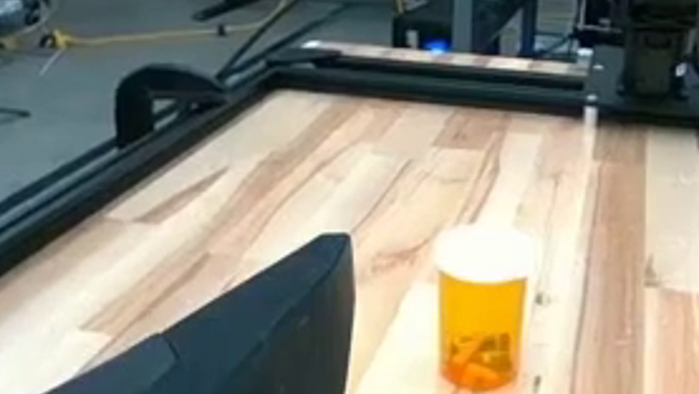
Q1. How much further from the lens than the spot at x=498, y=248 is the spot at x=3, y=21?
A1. 3097 mm

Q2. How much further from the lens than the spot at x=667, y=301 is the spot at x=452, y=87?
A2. 336 mm

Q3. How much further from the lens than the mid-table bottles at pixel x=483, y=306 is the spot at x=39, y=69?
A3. 3409 mm

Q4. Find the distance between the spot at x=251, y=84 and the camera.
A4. 792 mm

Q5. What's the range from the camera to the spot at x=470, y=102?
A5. 784 mm

